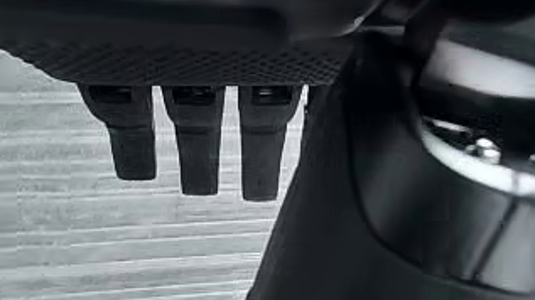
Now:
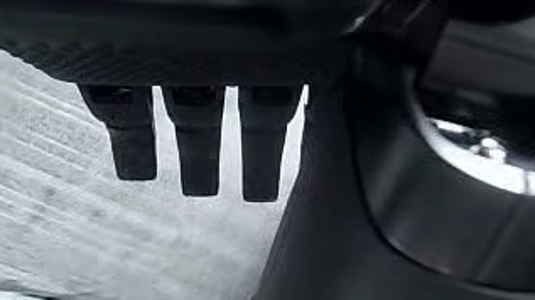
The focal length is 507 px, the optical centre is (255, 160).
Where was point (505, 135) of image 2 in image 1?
on the gripper
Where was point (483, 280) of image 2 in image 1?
on the gripper
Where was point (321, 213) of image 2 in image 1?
on the gripper
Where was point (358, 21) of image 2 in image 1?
on the gripper
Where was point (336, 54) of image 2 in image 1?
on the gripper
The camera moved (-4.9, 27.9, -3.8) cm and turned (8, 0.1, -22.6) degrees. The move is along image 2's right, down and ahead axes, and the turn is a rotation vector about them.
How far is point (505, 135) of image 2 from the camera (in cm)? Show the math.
Same point in image 1: it moves with the camera, so can't triangulate
Depth by eye ≈ 6.4 cm
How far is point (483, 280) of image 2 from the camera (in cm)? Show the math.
Same point in image 1: it moves with the camera, so can't triangulate
Depth by eye ≈ 6.0 cm
